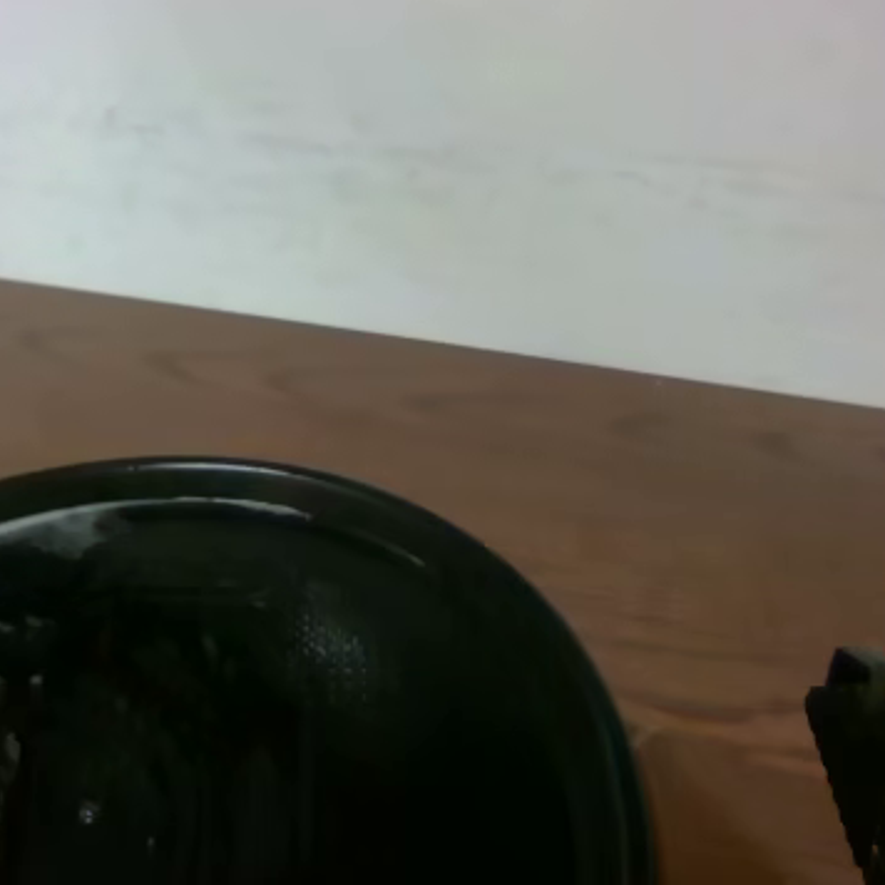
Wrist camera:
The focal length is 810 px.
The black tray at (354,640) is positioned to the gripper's left.
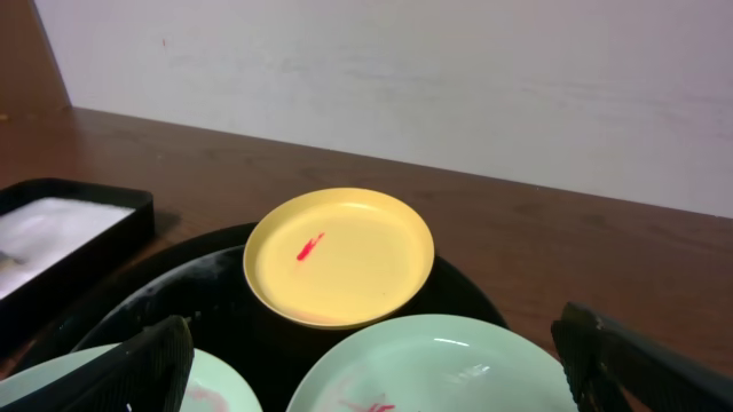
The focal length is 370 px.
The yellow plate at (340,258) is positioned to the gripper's left.
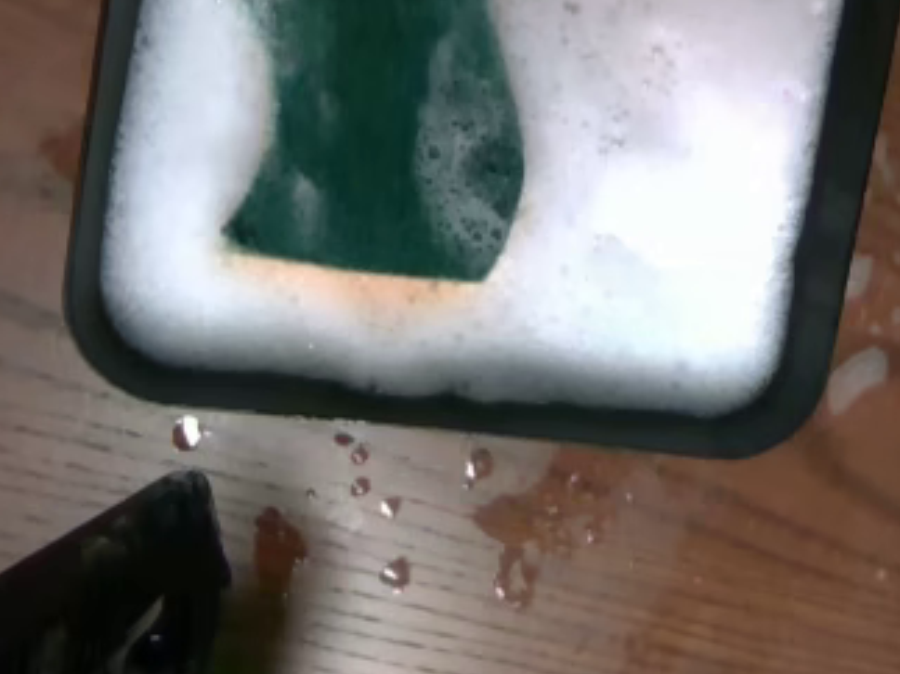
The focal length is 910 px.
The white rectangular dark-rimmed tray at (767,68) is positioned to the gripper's right.
